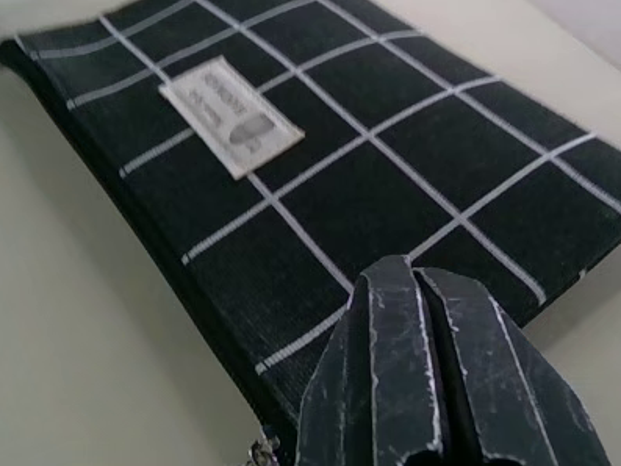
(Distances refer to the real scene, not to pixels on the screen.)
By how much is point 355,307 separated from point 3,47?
0.707 feet

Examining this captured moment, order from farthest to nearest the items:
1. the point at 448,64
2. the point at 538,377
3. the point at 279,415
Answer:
the point at 448,64
the point at 279,415
the point at 538,377

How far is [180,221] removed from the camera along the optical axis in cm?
17.8

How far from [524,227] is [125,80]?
0.144 metres

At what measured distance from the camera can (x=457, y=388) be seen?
63 mm

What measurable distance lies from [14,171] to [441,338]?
0.203 m

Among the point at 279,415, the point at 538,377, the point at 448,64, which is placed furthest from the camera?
the point at 448,64

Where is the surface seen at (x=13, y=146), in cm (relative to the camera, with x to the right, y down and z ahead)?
(-11.0, -3.2, 23.7)

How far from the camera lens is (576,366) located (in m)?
0.151

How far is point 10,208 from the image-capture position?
21.8 centimetres

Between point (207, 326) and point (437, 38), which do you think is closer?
point (207, 326)

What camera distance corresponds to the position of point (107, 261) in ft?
0.647

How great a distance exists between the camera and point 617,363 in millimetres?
150

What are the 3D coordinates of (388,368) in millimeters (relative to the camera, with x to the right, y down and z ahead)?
(8, 14, 65)

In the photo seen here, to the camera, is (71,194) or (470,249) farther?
(71,194)

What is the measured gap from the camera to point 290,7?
23.6 cm

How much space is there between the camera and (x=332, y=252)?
0.163 m

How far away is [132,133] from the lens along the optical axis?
200 millimetres

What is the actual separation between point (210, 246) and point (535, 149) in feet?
0.320

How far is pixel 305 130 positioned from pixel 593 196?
87mm

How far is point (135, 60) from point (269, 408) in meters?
0.142

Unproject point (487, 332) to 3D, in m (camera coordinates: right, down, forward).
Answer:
(0.020, 0.011, 0.069)

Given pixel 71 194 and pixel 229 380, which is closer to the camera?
pixel 229 380
